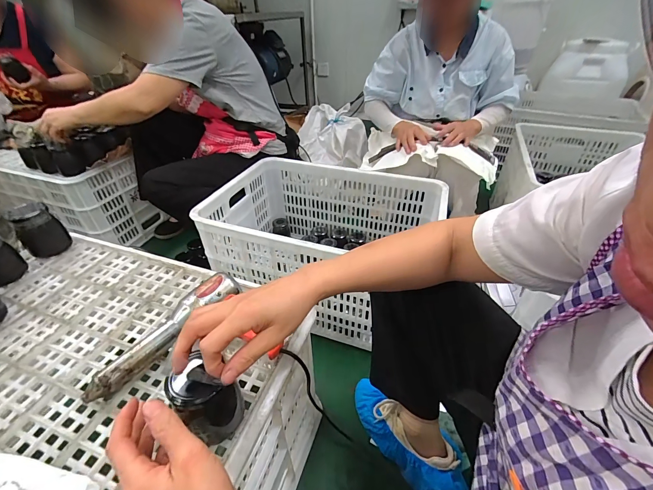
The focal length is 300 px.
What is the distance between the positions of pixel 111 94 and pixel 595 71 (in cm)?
234.9

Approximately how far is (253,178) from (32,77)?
1.087 metres

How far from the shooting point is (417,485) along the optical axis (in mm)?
564

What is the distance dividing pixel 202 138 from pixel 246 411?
3.302 feet

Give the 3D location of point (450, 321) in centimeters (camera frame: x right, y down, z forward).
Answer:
(20.3, 12.5, 49.7)

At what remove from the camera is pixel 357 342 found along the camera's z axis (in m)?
0.829

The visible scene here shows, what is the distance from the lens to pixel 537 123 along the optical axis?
127.0 cm

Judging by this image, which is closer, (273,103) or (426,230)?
(426,230)

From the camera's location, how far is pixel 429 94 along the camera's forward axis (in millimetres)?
1076

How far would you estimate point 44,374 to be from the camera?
1.310ft

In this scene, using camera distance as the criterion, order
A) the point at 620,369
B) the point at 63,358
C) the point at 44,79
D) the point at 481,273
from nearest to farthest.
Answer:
the point at 620,369 → the point at 481,273 → the point at 63,358 → the point at 44,79

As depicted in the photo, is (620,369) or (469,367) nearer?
(620,369)

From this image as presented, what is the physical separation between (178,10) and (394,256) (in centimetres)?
97.1

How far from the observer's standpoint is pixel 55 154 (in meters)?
0.924

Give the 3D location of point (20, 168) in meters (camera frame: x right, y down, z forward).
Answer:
(-1.039, -0.261, 1.029)

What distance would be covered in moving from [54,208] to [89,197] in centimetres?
17.8

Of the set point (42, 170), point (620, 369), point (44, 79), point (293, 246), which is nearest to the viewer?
point (620, 369)

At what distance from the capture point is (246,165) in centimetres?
105.9

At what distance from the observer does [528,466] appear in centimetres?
19.9

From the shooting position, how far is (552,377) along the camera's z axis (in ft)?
0.695

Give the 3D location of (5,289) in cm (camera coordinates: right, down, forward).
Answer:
(-56.2, 7.7, 53.2)

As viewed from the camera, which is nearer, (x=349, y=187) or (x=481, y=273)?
(x=481, y=273)

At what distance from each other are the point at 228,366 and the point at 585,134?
62.97 inches
